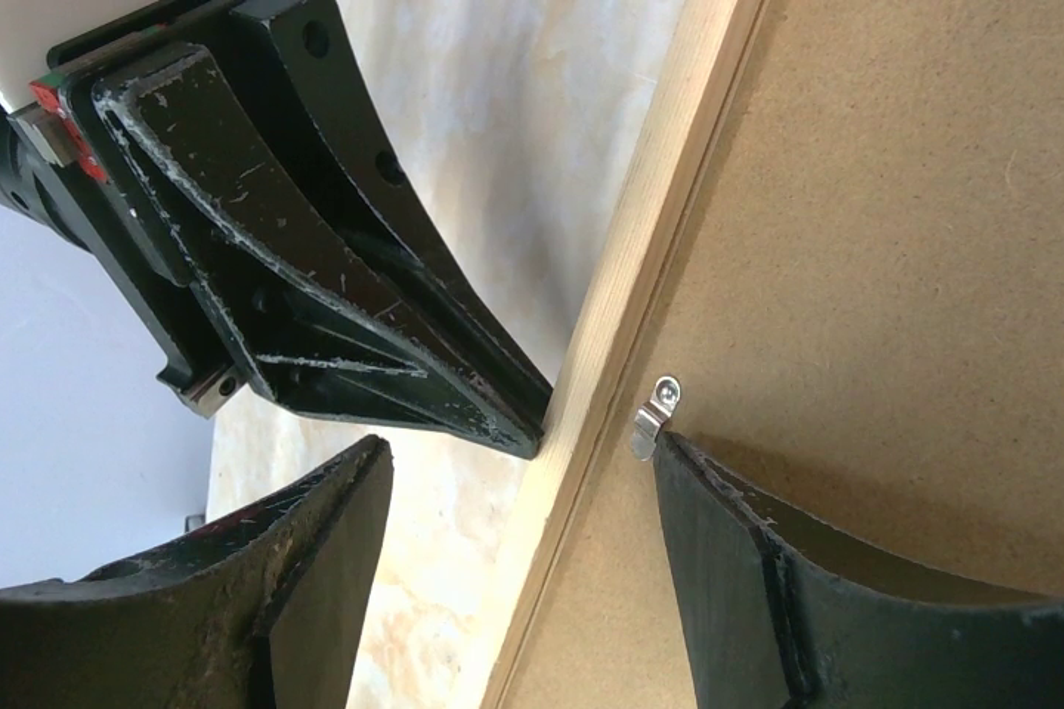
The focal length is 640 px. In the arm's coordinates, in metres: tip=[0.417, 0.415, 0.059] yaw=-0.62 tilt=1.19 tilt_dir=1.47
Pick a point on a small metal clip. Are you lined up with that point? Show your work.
Small metal clip: pixel (656, 412)
Spot straight below the gripper: (615, 442)
Offset right in the image ~ 0.011 m
Offset up in the image ~ 0.008 m
Image right, in the arm's axes = (cos(yaw), sin(yaw)) = (cos(-0.62), sin(-0.62)) = (0.814, -0.581)
Image up, in the arm's axes = (-sin(yaw), cos(yaw)) = (0.581, 0.814)
Move = offset right * image right + offset up * image up = 0.011 * (0.814, -0.581) + 0.008 * (0.581, 0.814) = (0.014, 0.000) m
New position = tip + move = (0.417, 0.415) + (0.014, 0.000) = (0.431, 0.415) m
Distance to move = sqrt(0.014**2 + 0.000**2) = 0.014 m
Lined up (within 0.02 m)? 0.014 < 0.02, so yes
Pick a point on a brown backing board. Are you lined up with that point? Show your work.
Brown backing board: pixel (908, 325)
Spot straight below the gripper: (615, 442)
Offset right in the image ~ 0.071 m
Offset up in the image ~ 0.025 m
Image right, in the arm's axes = (cos(yaw), sin(yaw)) = (cos(-0.62), sin(-0.62)) = (0.814, -0.581)
Image up, in the arm's axes = (-sin(yaw), cos(yaw)) = (0.581, 0.814)
Move = offset right * image right + offset up * image up = 0.071 * (0.814, -0.581) + 0.025 * (0.581, 0.814) = (0.072, -0.021) m
New position = tip + move = (0.417, 0.415) + (0.072, -0.021) = (0.489, 0.394) m
Distance to move = sqrt(0.072**2 + (-0.021)**2) = 0.075 m
Lined up (within 0.02 m)? 0.075 >= 0.02, so no
